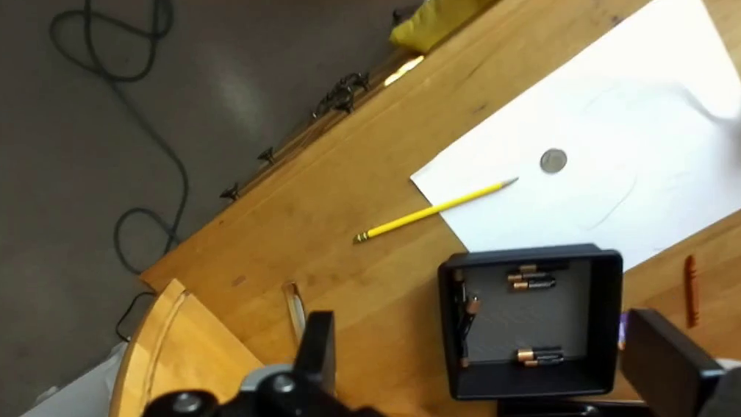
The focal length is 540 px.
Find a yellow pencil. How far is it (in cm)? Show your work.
Position in the image: (491, 189)
Opposite edges: (353, 240), (517, 178)
Span in pixels = √((517 − 353)² + (240 − 178)²) = 175 px
Physical span ≈ 17.6 cm
Distance from the camera = focal length × physical span / span in pixels = 540 × 17.6 / 175 = 54.3 cm
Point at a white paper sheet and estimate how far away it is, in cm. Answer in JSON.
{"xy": [645, 112], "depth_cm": 47.7}
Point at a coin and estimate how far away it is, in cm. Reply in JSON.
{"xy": [553, 161], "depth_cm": 50.7}
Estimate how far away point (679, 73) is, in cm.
46.0
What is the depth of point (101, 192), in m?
1.46
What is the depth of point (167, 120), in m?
1.35
